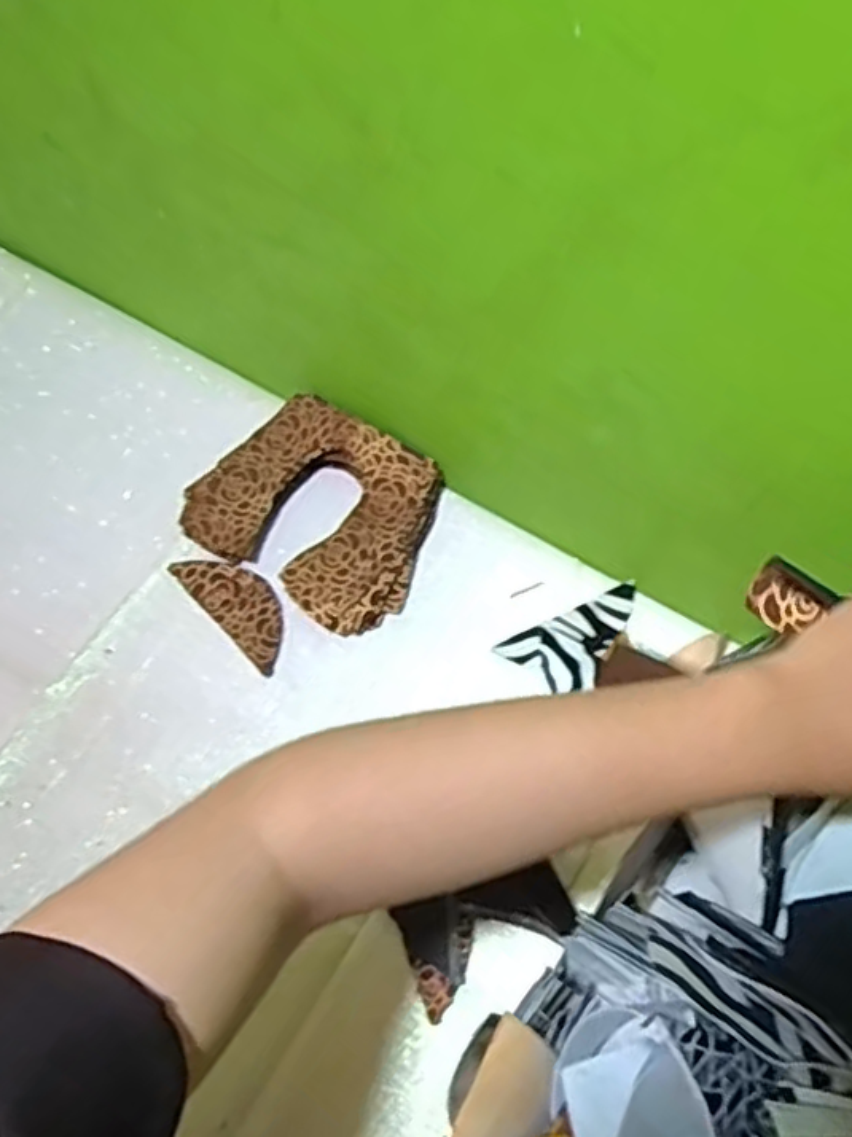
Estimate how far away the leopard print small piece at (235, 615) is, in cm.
63.5
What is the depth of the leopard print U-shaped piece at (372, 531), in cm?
64.8
